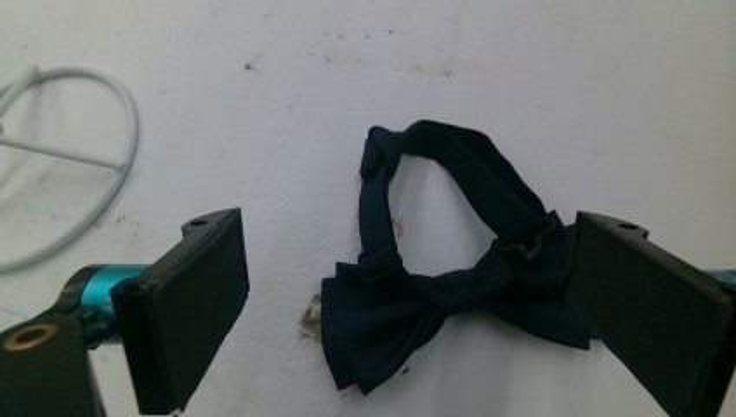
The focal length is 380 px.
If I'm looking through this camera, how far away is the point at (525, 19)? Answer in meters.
0.210 meters
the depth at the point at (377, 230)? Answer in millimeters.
154 millimeters
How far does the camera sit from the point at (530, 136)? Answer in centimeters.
18.6 centimeters
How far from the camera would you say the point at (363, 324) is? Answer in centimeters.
15.1 centimeters
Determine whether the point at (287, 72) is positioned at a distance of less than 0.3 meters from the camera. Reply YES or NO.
YES
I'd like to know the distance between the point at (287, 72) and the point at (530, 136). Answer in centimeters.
14.0 centimeters
